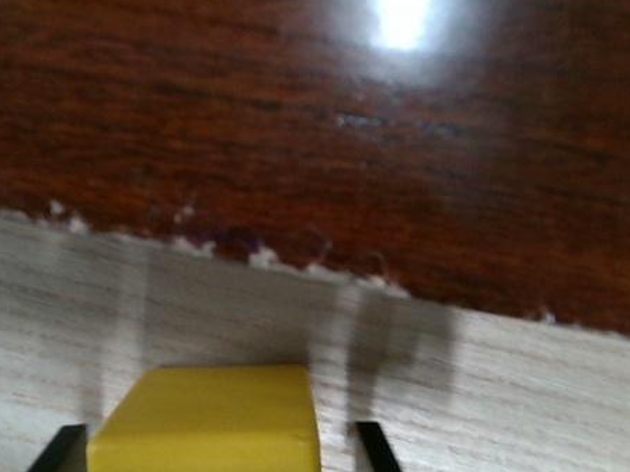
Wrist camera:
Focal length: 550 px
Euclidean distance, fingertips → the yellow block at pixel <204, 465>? The gap between the jaw tips and the yellow block at pixel <204, 465> is about 2.1 in.
